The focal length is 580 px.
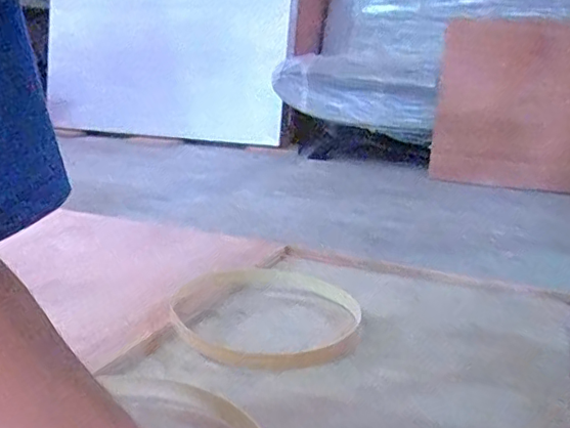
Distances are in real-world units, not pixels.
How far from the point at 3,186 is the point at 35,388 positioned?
0.331 ft

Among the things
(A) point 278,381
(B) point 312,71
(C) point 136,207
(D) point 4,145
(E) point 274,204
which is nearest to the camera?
(D) point 4,145

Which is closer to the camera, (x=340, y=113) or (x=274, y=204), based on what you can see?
(x=274, y=204)

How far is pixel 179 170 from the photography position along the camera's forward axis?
2137mm

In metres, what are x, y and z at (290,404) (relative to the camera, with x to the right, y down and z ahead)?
(0.005, 0.193, 0.587)

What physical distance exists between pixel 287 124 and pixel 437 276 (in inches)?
79.80

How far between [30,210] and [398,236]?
1.41 metres

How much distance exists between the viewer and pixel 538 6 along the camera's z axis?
2381 millimetres

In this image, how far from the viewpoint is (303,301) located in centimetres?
82.9

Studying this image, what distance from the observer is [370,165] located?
99.00 inches

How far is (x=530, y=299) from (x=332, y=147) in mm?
1904

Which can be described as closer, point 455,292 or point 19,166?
point 19,166

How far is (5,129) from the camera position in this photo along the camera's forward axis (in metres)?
0.29

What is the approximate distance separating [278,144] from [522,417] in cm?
240.3

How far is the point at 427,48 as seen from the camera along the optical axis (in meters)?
2.73

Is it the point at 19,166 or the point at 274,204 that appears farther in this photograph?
the point at 274,204

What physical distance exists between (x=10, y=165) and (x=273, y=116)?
105.91 inches

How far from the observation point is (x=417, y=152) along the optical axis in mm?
2483

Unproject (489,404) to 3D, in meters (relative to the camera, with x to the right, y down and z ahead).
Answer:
(0.220, 0.205, 0.622)

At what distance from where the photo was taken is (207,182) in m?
2.05

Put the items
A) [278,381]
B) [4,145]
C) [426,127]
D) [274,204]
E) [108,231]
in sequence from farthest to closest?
1. [426,127]
2. [274,204]
3. [108,231]
4. [278,381]
5. [4,145]

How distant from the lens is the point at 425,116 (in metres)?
2.49

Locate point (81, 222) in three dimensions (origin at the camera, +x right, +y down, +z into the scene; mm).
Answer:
(-405, 17, 1152)
